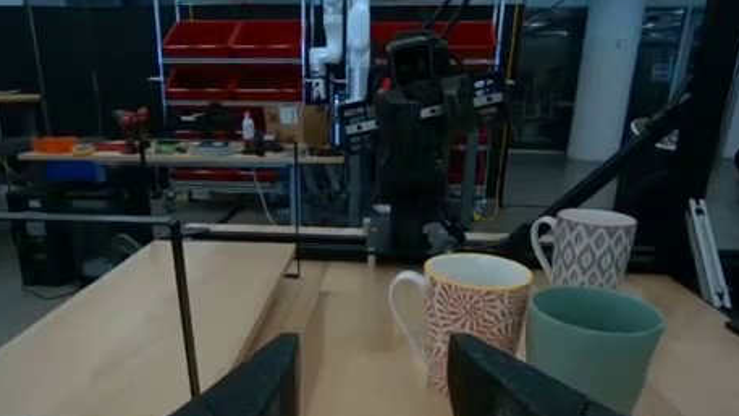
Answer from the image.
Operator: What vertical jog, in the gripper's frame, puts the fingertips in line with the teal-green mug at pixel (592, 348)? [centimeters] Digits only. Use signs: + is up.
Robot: -10.7
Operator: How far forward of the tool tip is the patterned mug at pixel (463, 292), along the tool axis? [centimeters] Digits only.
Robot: 27.2
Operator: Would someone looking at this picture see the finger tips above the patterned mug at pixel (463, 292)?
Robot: no
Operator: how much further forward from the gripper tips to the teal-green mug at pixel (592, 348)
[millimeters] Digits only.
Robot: 205
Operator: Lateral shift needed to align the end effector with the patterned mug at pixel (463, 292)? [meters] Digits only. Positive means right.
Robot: +0.085
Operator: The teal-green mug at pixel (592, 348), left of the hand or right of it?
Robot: right
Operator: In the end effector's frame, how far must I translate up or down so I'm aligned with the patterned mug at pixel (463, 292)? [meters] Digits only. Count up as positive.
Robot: -0.095
